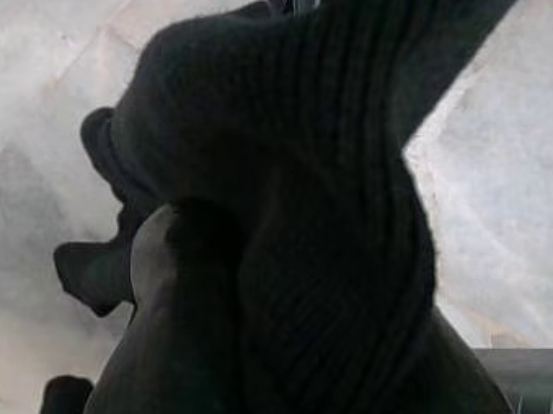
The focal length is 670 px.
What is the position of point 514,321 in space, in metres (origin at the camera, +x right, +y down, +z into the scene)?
(0.281, 0.137, 0.812)

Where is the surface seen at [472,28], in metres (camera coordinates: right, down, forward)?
(0.022, -0.021, 0.078)

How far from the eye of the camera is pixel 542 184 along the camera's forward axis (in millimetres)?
823

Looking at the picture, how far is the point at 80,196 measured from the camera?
72.7 cm

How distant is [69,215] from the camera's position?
28.49 inches

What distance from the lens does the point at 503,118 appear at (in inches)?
32.15

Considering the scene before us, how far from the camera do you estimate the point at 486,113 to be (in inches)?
32.02

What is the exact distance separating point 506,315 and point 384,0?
2.611ft

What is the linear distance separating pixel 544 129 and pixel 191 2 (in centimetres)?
45.0

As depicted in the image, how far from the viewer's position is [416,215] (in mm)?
71

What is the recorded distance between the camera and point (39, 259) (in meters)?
0.72

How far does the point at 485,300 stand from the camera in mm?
806

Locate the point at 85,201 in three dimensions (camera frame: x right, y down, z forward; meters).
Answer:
(-0.215, -0.006, 0.728)

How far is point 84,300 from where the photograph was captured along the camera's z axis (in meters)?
0.69

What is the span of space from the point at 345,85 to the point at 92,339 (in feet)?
2.33
